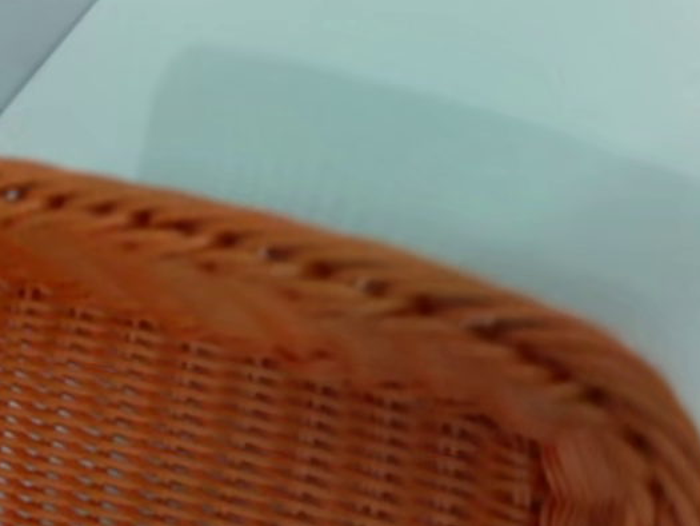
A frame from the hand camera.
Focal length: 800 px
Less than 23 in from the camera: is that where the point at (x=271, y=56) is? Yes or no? Yes
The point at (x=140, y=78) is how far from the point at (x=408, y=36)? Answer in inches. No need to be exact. I'd say 6 in.
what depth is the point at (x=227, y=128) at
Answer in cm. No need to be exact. It's roughly 35 cm from the lens.
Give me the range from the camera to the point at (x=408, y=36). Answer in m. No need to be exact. 0.31 m.
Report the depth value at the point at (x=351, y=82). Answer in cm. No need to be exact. 32 cm, roughly.
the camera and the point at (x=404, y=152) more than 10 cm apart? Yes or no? Yes
